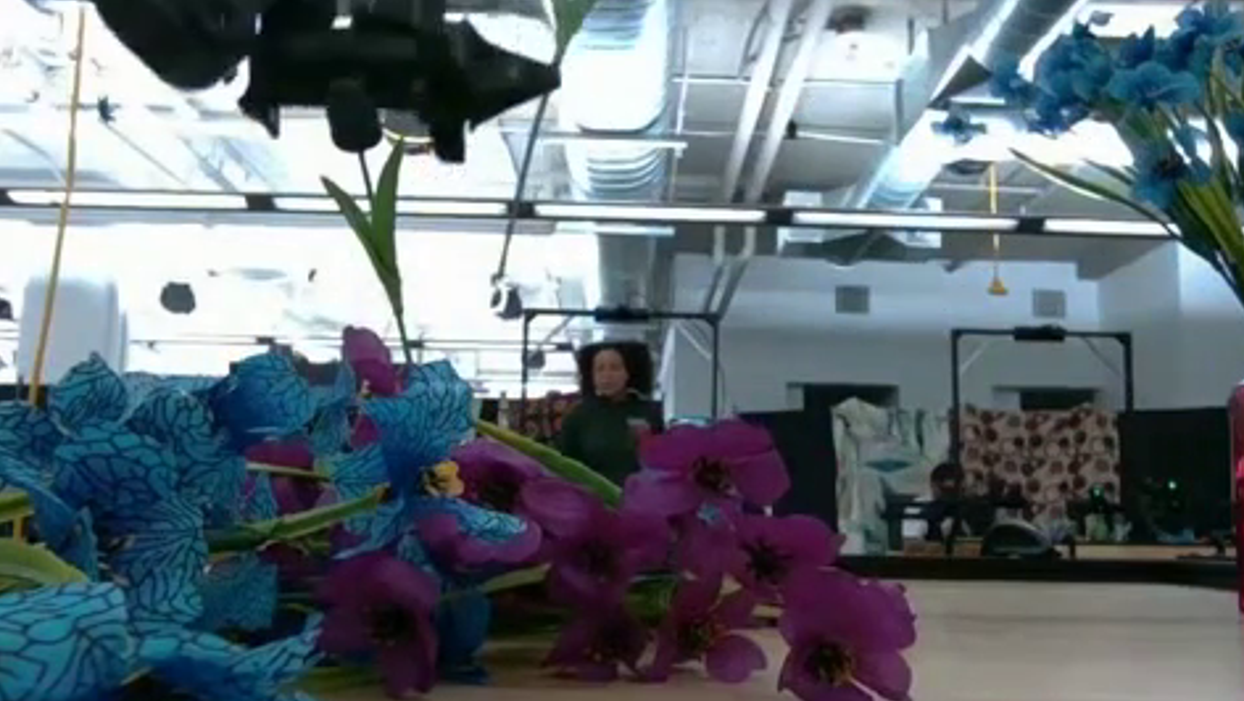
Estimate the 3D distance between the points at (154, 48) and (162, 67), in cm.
1.4
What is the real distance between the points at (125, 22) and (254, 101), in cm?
8.2
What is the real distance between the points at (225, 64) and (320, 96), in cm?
6.5
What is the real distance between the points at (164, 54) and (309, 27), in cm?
9.4
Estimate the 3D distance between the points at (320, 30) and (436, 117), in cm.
11.0
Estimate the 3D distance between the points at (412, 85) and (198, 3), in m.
0.133
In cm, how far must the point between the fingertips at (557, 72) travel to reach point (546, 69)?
1.1
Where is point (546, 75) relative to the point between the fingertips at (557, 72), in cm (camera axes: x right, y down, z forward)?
-0.7, 0.6, -0.8
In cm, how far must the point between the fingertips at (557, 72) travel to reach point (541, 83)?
1.6
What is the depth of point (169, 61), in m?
0.548
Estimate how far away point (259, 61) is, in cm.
57.9
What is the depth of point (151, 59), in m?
0.553
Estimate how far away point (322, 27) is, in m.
0.587
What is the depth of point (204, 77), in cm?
56.6
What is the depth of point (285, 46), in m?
0.580
